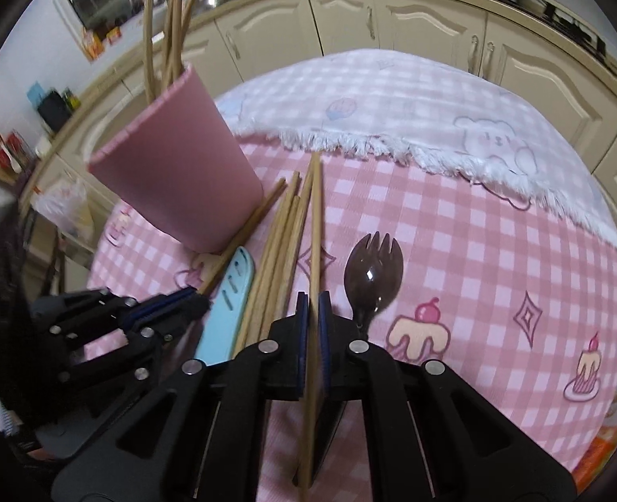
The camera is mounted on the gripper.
Compute the depth of the spot at column 446, row 127 in camera coordinates. Measure in cm. Answer in JSON.
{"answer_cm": 16.2}
need distance the spot at column 345, row 34 to the spot at column 350, row 102
Measure in cm. Answer in JSON.
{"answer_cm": 90.5}
I need the actual distance from the towel @ column 391, row 108 to the spot at column 316, row 281, not the on-screen one. Measure in cm. Answer in JSON.
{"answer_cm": 16.7}
Is the distance from the camera to the spot at column 210, row 190 greater than the distance to the spot at column 350, row 102? Answer in JSON.
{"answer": false}
What's the camera's distance to the spot at column 316, row 281? Measure in cm. Answer in JSON.
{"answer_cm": 13.6}
ok so the towel @ column 391, row 108 and the spot at column 345, row 34, which one is further away from the camera in this shot
Answer in JSON.
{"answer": "spot at column 345, row 34"}
What's the camera depth reading for the spot at column 241, row 163? Measure in cm. Answer in JSON.
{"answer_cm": 14.8}
